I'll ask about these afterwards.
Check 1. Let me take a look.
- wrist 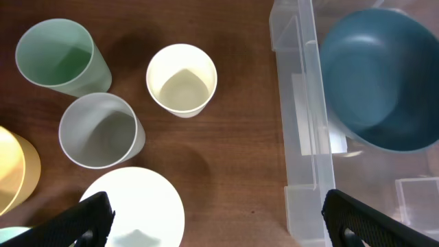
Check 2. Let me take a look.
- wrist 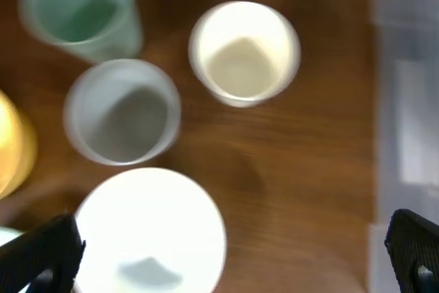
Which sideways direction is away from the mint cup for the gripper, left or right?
Right
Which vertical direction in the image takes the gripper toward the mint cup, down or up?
Up
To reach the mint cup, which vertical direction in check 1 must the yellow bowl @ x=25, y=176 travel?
Up
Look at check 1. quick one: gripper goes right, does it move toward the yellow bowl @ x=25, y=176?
No
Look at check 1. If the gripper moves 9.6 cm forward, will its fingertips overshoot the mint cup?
No
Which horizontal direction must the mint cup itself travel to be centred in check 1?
Right
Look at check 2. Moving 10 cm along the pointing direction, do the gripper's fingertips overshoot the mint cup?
No
